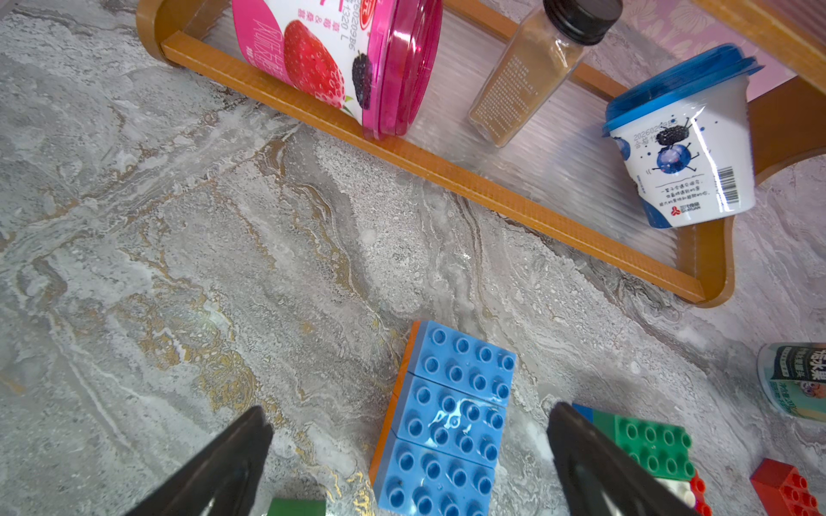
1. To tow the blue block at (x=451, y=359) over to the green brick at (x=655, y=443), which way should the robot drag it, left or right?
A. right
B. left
A
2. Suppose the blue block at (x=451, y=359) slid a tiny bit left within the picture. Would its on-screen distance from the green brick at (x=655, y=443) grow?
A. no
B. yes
B
